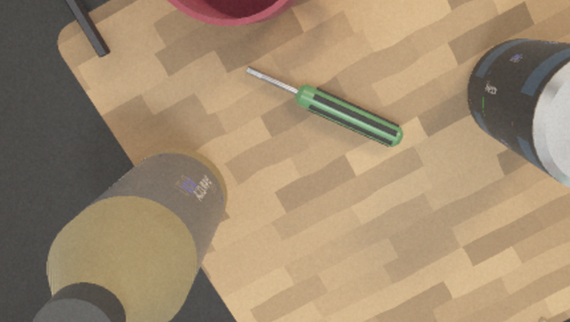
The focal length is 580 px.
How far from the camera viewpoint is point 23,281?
0.41m

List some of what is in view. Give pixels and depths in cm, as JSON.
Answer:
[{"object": "screwdriver", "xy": [338, 110], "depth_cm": 35.4}, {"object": "bottle", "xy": [129, 259], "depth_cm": 24.7}]

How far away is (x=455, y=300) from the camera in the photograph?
397 millimetres

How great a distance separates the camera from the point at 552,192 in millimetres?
375

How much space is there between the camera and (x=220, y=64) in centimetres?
36.5

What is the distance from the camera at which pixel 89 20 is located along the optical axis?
0.36m

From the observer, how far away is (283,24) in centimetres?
35.8
